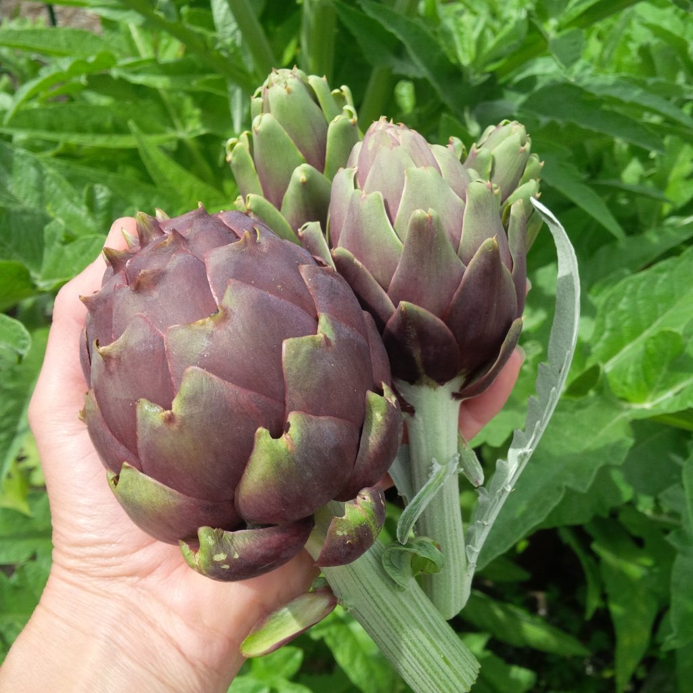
So how far away from us is the thick green stem at 445,503 in this picture? Give it in inches. Leave out the unit. 13.9
How much distance separates the camera from the artichoke cluster at 304,325? Give it in inches. Leave out the unit. 11.8
From where the camera sits, does the surface at 111,206 lie nearer than the silvery green leaf at 540,402? True or false? False.
Which is farther from the spot the photo was taken from, the surface at 322,477 or the surface at 541,485? surface at 541,485
